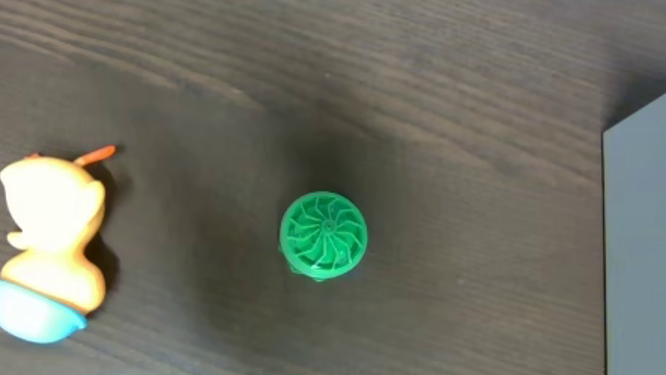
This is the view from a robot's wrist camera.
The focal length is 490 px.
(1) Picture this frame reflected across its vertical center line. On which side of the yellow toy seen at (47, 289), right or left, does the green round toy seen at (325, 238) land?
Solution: left
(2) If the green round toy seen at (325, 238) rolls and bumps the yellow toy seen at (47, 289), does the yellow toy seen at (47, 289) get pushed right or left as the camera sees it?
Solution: left
